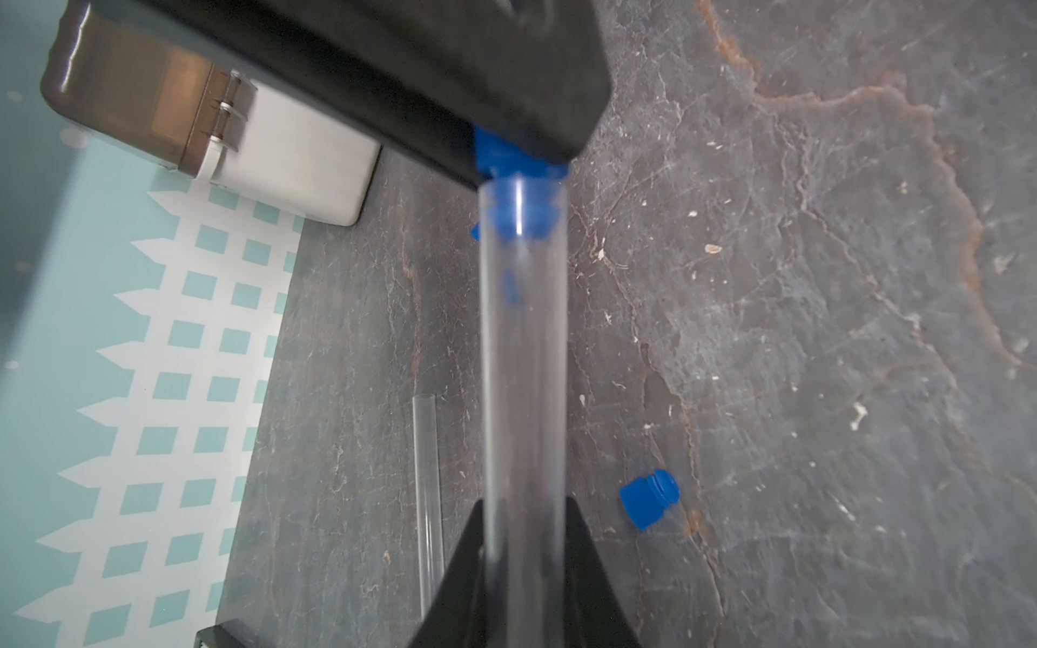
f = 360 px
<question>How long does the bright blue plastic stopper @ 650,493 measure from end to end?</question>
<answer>2.2cm</answer>
